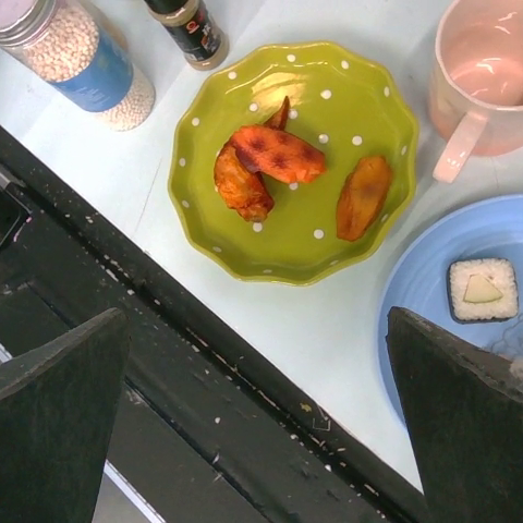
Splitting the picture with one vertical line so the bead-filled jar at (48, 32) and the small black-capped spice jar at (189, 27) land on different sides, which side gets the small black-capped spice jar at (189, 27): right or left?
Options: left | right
right
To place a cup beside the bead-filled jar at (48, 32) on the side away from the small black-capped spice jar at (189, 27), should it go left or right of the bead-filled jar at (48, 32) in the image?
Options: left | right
left
